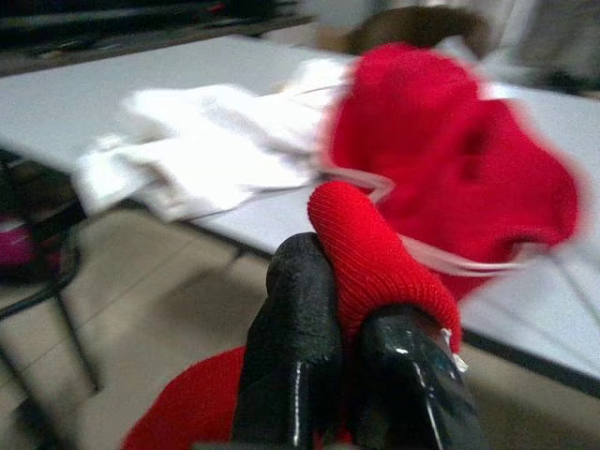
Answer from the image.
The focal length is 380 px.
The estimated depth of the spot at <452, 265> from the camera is 24.8 centimeters.
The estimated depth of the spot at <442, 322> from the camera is 6.4 centimeters.
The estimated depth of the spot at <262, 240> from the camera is 29.5 centimeters.
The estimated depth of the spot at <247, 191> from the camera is 33.4 centimeters.
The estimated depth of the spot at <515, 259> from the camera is 26.4 centimeters.
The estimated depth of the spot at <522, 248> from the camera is 27.1 centimeters.
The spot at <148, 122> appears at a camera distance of 38.4 centimeters.
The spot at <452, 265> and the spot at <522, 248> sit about 6.4 centimeters from each other.
